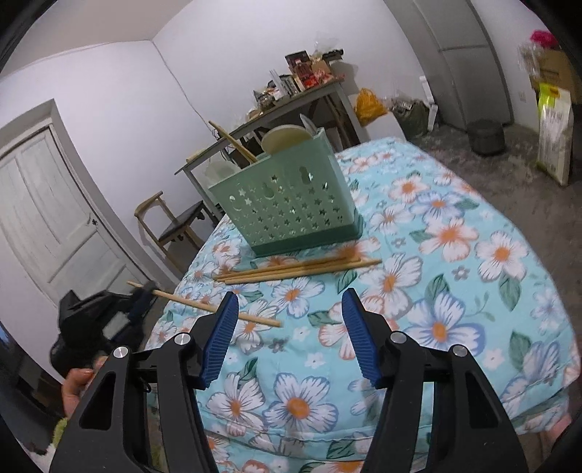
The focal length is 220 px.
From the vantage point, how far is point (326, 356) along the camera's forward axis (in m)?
0.173

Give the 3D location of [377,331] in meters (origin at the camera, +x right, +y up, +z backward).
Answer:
(0.036, -0.036, -0.080)

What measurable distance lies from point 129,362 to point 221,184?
0.274m

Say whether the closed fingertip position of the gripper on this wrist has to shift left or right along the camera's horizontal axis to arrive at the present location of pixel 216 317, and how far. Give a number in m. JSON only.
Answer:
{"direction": "left", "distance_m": 0.033}

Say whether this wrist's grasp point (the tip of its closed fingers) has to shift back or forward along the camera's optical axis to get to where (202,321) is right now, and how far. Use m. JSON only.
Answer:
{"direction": "back", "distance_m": 0.039}

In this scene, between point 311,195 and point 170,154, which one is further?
point 170,154

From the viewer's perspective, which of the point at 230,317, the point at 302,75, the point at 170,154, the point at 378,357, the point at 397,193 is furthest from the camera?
the point at 170,154

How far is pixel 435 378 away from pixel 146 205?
1.904 metres

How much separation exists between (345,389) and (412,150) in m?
0.451

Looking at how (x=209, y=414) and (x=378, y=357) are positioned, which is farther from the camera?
(x=209, y=414)

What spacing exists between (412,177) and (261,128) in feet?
6.587

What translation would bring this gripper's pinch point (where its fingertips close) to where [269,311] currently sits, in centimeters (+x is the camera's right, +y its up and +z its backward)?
(-2.2, -4.5, -11.8)

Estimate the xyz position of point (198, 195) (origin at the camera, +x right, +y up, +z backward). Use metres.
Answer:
(-0.899, 0.453, -2.081)

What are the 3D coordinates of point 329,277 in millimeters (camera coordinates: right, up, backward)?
(47, -42, -250)

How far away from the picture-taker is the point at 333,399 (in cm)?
13.7

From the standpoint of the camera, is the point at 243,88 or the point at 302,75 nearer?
the point at 302,75

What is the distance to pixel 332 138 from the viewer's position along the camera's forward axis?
5.052ft

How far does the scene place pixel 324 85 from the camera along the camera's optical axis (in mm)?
842

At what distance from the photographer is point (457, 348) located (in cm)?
6.1

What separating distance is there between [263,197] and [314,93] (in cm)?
90.8

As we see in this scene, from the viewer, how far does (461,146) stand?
119.0cm

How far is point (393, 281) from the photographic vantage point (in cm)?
19.8

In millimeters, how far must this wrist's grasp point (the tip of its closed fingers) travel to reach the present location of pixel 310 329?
92

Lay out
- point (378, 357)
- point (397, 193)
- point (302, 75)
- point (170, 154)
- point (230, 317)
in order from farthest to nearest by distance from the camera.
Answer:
point (170, 154) > point (302, 75) > point (397, 193) > point (230, 317) > point (378, 357)

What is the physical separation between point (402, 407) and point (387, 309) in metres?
0.149

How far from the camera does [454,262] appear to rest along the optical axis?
0.559 ft

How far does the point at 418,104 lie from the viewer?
1477mm
